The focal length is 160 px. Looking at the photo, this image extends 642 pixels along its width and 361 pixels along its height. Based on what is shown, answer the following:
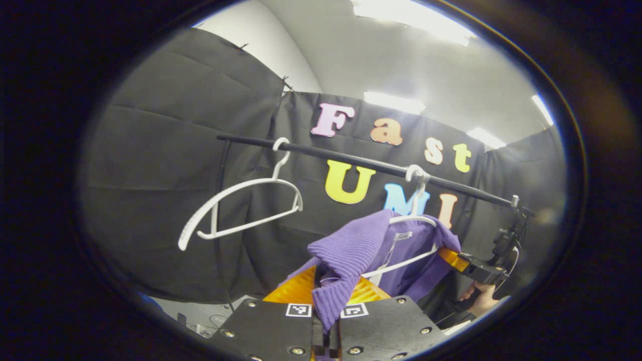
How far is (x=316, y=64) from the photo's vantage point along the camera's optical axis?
6.366 feet

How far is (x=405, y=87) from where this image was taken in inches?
78.06

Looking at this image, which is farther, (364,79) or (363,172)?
(364,79)

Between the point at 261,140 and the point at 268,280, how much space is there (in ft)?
4.11

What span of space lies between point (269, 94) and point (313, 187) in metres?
0.95

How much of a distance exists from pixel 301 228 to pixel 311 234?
0.08 metres

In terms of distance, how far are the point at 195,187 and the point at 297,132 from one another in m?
0.83

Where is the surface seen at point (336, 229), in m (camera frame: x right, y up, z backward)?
(0.104, -0.363, -1.041)

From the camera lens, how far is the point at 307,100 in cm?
118.5

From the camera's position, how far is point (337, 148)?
112.2 centimetres

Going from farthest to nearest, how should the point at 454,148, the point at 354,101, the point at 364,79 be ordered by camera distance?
1. the point at 364,79
2. the point at 354,101
3. the point at 454,148

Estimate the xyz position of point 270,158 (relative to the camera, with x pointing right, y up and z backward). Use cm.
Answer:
(-36.0, 19.0, -108.3)

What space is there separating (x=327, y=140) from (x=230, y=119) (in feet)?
2.28

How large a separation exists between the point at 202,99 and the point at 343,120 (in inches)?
39.05

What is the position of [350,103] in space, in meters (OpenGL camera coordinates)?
(0.245, 0.749, -1.168)

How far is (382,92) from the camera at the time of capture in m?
2.35

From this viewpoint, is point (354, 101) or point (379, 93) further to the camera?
point (379, 93)

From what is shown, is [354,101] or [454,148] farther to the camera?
[354,101]

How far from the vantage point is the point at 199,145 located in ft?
2.17

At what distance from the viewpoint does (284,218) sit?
3.477 feet

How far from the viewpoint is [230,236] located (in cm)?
92.7

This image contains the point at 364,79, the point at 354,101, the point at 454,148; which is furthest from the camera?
the point at 364,79

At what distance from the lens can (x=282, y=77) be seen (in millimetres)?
1242
